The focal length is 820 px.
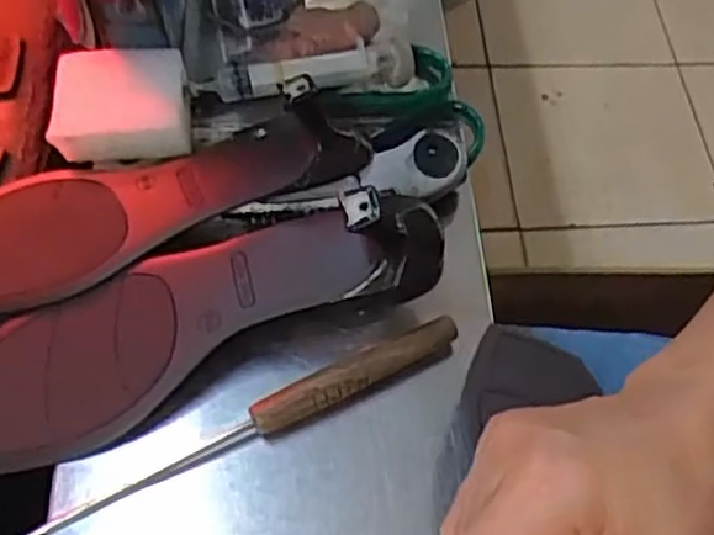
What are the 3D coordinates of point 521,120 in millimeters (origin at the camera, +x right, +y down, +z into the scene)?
(330, -297, 1626)

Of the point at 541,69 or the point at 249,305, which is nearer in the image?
the point at 249,305

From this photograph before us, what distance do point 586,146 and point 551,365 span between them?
1434mm

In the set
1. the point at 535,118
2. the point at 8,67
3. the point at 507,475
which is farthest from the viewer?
the point at 535,118

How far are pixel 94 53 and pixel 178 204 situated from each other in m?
0.11

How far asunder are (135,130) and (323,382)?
6.62 inches

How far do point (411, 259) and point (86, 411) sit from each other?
15.6 centimetres

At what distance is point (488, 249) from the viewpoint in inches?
54.71

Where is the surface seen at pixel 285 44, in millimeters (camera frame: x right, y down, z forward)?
(-39, -126, 477)

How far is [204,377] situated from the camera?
1.254ft

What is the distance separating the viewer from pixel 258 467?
0.36 m

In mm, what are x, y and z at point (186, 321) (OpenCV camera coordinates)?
(-76, 24, 381)

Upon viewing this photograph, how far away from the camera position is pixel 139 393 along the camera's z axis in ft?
1.23

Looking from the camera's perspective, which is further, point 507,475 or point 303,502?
point 303,502

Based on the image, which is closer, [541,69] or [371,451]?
[371,451]

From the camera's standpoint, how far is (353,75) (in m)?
0.46

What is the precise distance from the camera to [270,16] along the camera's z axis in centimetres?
50.3

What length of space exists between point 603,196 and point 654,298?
15.30 inches

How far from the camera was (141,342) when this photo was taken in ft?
1.25

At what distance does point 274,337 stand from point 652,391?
185 millimetres

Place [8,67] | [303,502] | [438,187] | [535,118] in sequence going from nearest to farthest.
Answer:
[303,502] < [438,187] < [8,67] < [535,118]

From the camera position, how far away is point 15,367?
0.38 metres

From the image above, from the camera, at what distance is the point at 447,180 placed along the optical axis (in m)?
0.42
